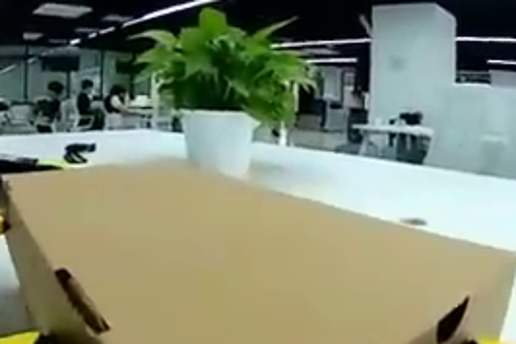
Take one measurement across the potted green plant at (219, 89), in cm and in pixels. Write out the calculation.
Actual span ≈ 26.1 cm
Opposite edges: (178, 111), (290, 52)
Span in the image = √((290 − 178)² + (111 − 52)²) = 127 px
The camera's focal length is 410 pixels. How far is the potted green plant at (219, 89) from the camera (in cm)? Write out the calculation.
Distance = focal length × actual span / span in the image = 410 × 26.1 / 127 = 84.3 cm
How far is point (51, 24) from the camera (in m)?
5.193
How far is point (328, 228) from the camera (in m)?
0.165
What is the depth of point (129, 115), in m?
5.163
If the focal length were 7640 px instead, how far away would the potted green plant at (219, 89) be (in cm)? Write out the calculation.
Distance = focal length × actual span / span in the image = 7640 × 26.1 / 127 = 1570.1 cm
